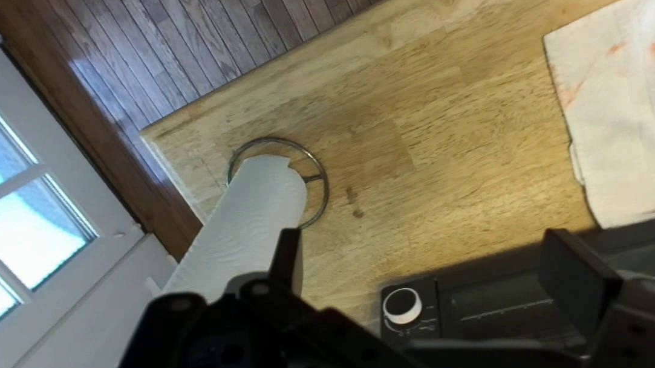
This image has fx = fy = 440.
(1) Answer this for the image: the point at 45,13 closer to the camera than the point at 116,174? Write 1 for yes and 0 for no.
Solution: 1
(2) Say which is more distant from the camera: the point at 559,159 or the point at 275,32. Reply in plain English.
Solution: The point at 275,32 is the farther one.
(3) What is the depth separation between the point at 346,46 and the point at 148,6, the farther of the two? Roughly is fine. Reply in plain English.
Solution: 3 feet farther.
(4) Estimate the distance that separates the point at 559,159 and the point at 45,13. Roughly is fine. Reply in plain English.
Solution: It's about 5 feet.
